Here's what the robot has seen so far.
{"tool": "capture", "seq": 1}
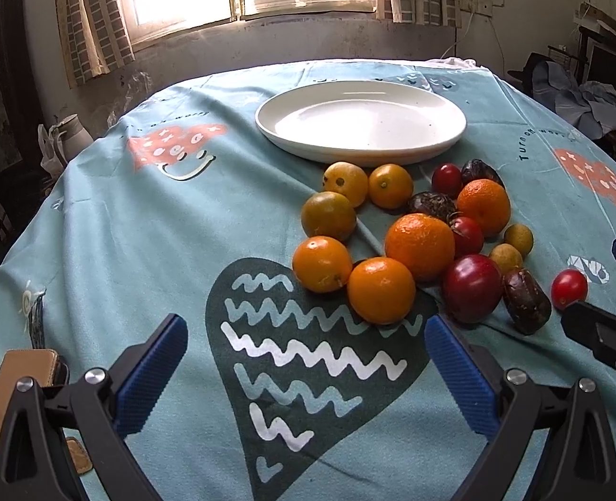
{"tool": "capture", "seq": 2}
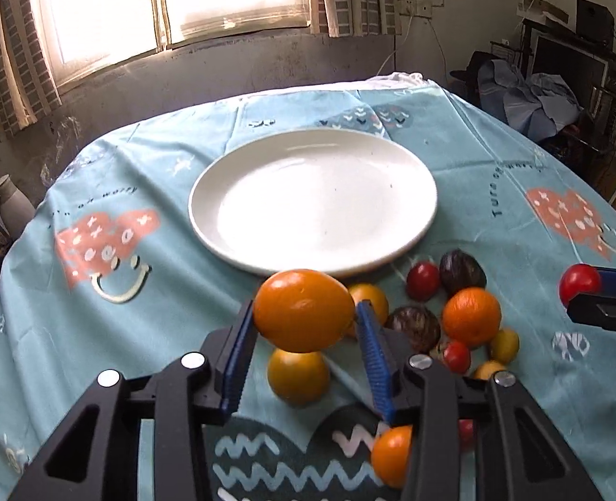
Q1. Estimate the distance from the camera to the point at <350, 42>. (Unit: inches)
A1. Around 36.8 inches.

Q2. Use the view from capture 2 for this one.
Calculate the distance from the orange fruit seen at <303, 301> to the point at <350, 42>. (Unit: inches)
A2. Around 46.8 inches.

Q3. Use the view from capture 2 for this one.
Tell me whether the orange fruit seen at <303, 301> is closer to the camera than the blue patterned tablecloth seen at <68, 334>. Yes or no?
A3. Yes.

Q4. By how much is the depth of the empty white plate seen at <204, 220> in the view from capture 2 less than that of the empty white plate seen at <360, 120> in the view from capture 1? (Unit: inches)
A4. 2.8 inches.

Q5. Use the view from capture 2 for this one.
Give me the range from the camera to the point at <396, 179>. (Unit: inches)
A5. Around 12.7 inches.

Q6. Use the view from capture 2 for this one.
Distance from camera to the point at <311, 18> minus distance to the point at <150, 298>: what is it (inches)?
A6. Around 21.2 inches.

